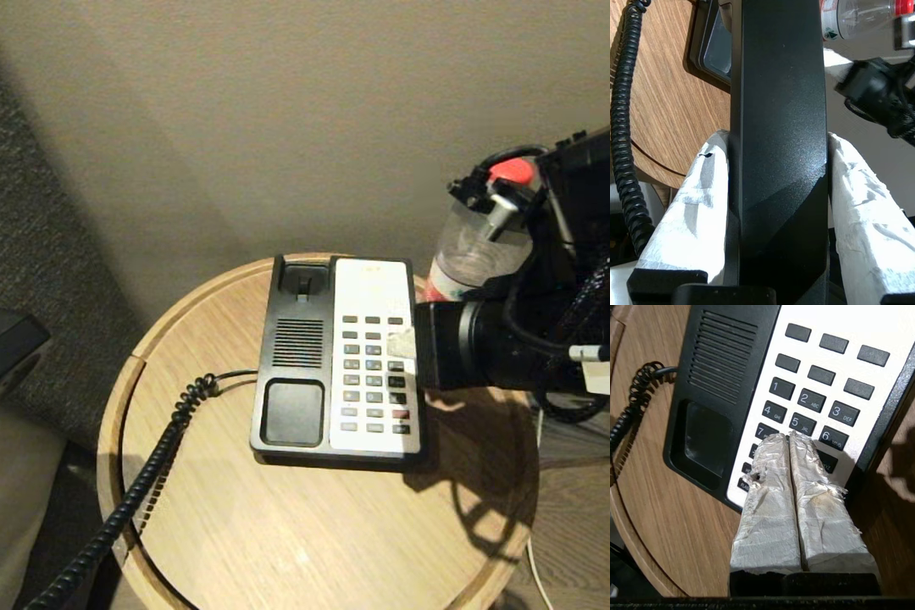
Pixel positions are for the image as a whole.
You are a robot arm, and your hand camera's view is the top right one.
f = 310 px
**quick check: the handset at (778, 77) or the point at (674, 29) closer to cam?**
handset at (778, 77)

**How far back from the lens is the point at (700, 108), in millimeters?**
404

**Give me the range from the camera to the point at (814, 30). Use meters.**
0.118

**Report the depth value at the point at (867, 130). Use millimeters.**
1017

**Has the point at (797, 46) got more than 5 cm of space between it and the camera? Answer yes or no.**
yes

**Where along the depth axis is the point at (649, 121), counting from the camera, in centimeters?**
33.7

